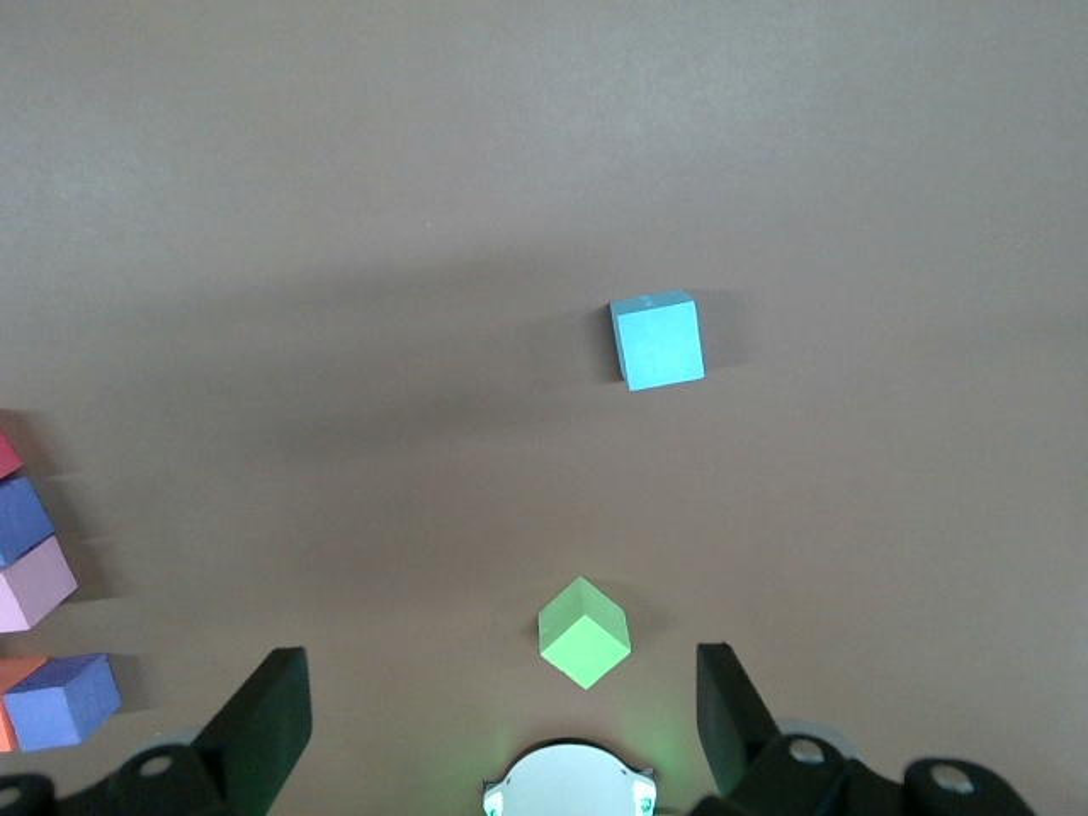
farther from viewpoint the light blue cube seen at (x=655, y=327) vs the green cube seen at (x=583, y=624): The green cube.
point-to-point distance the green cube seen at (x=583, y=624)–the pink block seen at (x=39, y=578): 49.9 centimeters.
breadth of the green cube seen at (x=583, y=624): 8.3 centimeters.
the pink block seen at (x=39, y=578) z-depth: 59.7 centimeters.
